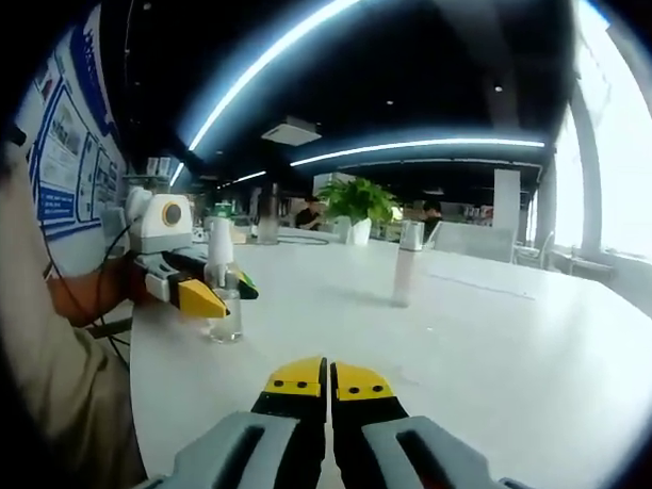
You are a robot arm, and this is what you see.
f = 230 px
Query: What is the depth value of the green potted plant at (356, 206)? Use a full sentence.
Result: The green potted plant at (356, 206) sits 38 inches from the camera.
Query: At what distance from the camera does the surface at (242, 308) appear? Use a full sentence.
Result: The z-distance from the camera to the surface at (242, 308) is 10 inches.
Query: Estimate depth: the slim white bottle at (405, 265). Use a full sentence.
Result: The slim white bottle at (405, 265) sits 12 inches from the camera.
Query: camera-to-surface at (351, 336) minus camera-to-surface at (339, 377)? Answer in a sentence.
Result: The distance from the camera to the surface at (351, 336) minus the distance to the surface at (339, 377) comes out to 5 inches.
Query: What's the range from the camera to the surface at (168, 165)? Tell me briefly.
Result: The depth of the surface at (168, 165) is 176 inches.
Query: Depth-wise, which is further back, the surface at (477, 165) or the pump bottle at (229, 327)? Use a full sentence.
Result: Ranking the surface at (477, 165) and the pump bottle at (229, 327) by depth, the farther comes out as the surface at (477, 165).
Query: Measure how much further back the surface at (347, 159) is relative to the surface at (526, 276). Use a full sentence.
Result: Depth-wise, the surface at (347, 159) exceeds the surface at (526, 276) by 180 inches.
